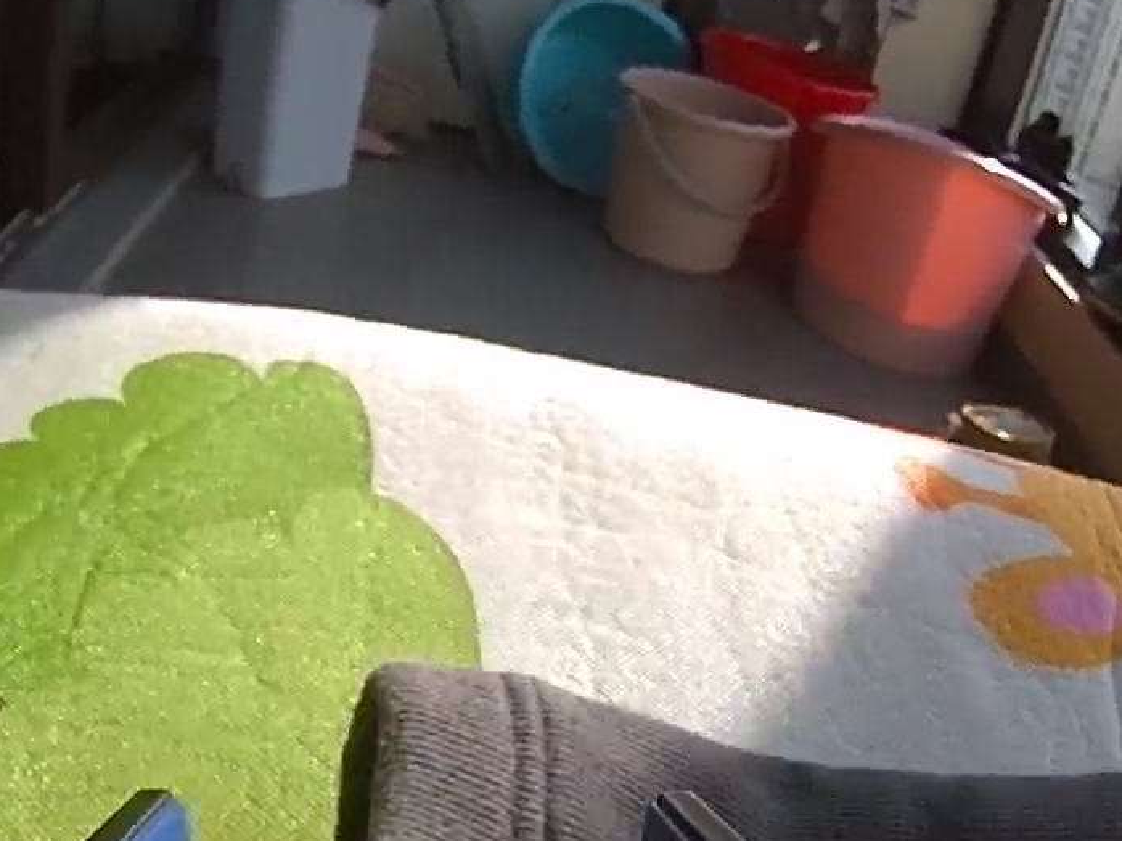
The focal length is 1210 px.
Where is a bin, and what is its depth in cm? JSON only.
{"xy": [293, 53], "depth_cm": 162.3}
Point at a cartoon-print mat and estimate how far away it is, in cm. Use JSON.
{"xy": [167, 505], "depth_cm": 27.0}
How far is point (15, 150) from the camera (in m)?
1.372
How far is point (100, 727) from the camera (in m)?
0.216
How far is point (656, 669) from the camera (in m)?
0.257
